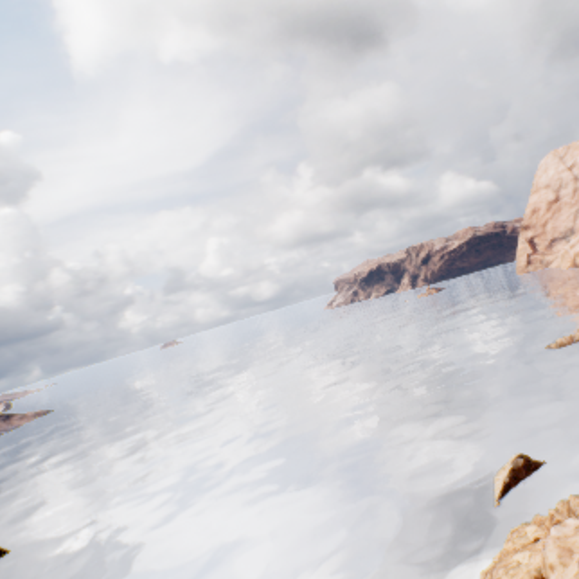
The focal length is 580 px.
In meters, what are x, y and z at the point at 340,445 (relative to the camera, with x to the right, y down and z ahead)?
(4.05, 11.59, 42.13)

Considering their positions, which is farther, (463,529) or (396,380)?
(396,380)

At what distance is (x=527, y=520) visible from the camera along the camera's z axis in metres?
22.5

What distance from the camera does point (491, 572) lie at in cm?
1653

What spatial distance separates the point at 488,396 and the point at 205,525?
21980 millimetres

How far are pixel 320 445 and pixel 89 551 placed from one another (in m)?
16.7

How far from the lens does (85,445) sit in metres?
81.8

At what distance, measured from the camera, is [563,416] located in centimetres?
3261

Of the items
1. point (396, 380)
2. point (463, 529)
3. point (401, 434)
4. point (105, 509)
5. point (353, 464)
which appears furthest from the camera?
point (396, 380)

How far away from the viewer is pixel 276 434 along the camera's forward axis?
52379 millimetres

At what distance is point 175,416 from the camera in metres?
82.1

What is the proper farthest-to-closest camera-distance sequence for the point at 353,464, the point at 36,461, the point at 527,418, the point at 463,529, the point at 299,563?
the point at 36,461, the point at 353,464, the point at 527,418, the point at 299,563, the point at 463,529

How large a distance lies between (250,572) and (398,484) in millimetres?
9151

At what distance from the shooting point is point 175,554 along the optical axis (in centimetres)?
3230

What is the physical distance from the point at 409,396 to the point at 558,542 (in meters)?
35.9

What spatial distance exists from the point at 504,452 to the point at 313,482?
12.2m

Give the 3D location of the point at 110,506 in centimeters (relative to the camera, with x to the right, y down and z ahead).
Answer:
(-1337, 1688, 4659)

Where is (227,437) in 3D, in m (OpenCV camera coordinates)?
(-5.59, 14.63, 57.36)

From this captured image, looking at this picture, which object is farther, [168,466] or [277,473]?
[168,466]

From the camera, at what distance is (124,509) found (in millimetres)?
44331

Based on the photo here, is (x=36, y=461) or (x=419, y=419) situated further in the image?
(x=36, y=461)

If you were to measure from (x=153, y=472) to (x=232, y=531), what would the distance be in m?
22.5

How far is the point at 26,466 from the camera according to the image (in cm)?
7971
